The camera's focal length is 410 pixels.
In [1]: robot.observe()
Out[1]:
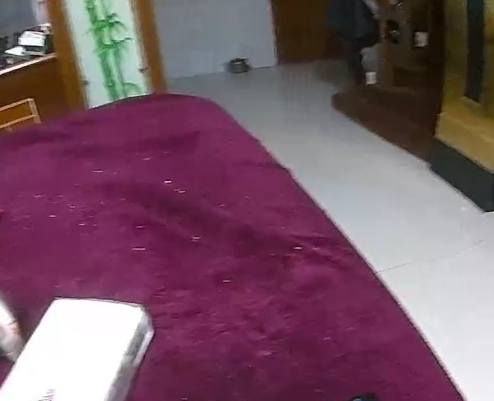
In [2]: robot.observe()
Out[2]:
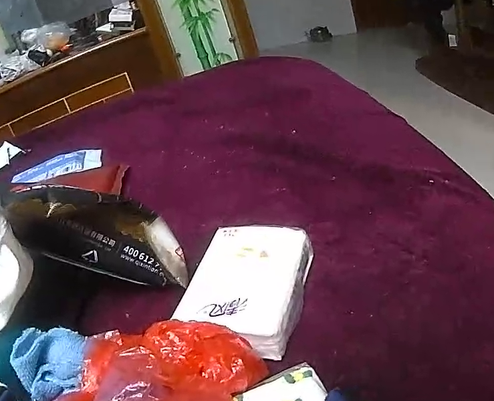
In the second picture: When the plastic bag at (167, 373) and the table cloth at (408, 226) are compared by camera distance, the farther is the table cloth.
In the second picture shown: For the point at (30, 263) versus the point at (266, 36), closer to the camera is the point at (30, 263).
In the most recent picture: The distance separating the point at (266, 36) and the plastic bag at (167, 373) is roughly 4437 mm.
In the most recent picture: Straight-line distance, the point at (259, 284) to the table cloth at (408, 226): 110 mm.
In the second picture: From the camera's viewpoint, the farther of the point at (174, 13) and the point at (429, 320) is the point at (174, 13).
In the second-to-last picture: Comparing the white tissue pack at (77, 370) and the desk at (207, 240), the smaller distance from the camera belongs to the white tissue pack.
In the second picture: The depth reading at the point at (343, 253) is 239 mm.
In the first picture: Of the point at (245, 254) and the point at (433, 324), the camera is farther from the point at (433, 324).
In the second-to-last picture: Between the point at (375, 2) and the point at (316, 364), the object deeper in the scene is the point at (375, 2).
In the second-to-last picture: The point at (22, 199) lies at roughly 391 mm from the camera.
